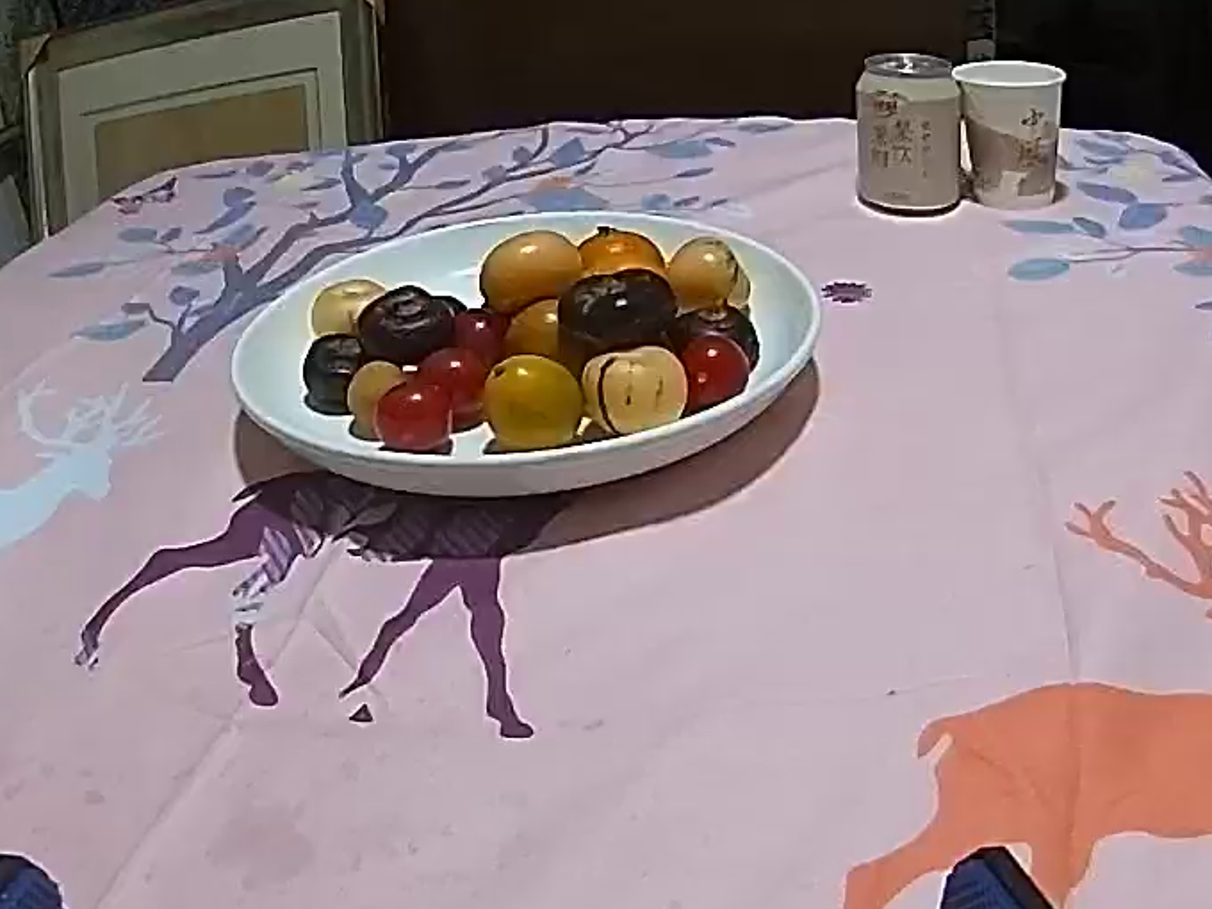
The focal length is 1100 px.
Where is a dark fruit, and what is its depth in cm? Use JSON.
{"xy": [603, 309], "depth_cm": 42.3}
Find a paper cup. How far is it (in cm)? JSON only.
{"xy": [1009, 100], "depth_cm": 56.4}
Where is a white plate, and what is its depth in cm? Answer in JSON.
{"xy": [464, 462], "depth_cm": 37.4}
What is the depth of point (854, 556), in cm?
36.2
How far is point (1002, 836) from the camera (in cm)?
26.0
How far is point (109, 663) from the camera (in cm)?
37.0
